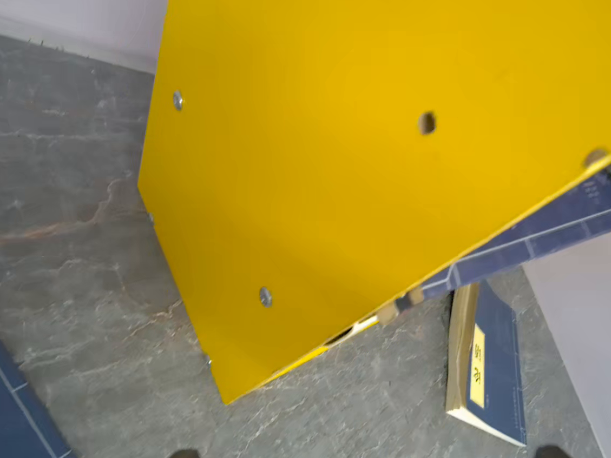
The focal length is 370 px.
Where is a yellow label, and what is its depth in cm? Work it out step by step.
Pixel: (478, 332)
Edges: (477, 325), (477, 404)
Size in the image = 404 - 325 = 79 px
Physical size ≈ 9.3 cm
Distance from the camera = focal length · physical size / size in the image = 370 · 9.3 / 79 = 43.6 cm
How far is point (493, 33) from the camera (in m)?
0.089
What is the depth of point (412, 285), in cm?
12.5
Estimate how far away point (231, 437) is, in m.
0.290
